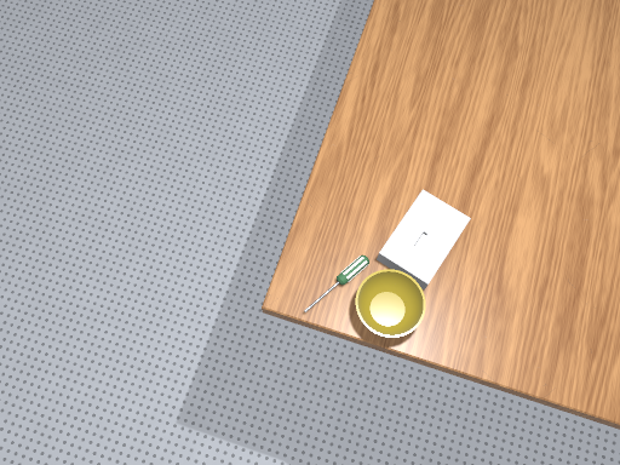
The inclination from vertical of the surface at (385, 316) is 90 degrees.
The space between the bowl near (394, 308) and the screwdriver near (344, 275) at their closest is 23 mm.
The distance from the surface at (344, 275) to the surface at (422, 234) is 118 mm.
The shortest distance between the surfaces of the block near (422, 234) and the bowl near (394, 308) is 7 mm.
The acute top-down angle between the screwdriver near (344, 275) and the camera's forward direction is 47 degrees.
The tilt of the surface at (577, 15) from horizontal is 0 degrees.
